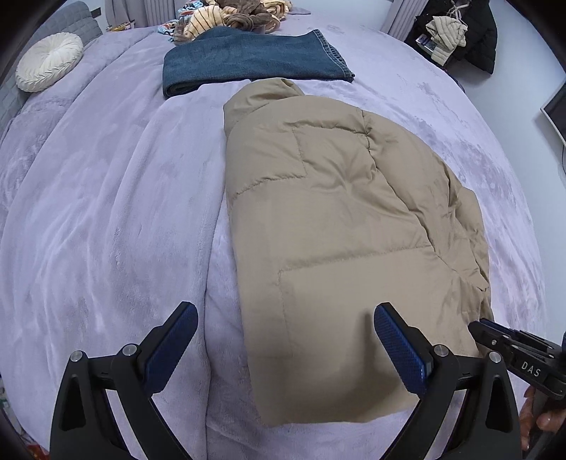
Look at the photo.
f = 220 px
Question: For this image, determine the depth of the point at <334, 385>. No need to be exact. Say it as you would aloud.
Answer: One hundred six millimetres.

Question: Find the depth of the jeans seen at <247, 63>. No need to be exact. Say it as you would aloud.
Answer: Three hundred forty-nine millimetres.

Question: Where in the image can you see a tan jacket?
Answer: <336, 230>

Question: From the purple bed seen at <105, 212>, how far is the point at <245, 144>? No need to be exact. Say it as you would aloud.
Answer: Two hundred ten millimetres.

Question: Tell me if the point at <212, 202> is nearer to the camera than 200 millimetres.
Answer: No.

